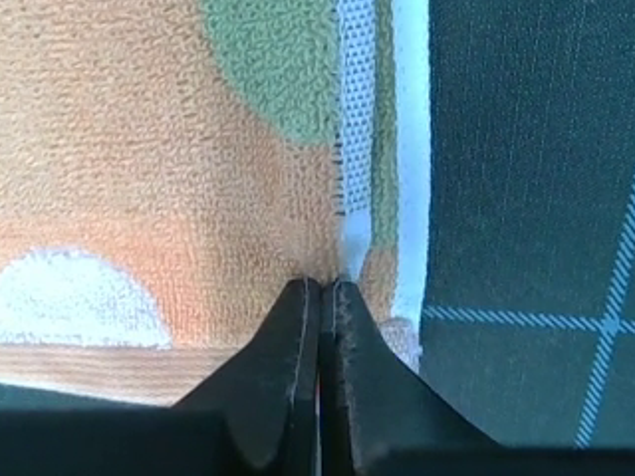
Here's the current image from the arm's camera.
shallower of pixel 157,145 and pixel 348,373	pixel 348,373
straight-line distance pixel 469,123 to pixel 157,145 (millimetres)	58
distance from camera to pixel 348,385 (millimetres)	93
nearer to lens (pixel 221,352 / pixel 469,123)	pixel 469,123
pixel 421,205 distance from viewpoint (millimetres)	146
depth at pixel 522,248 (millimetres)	151
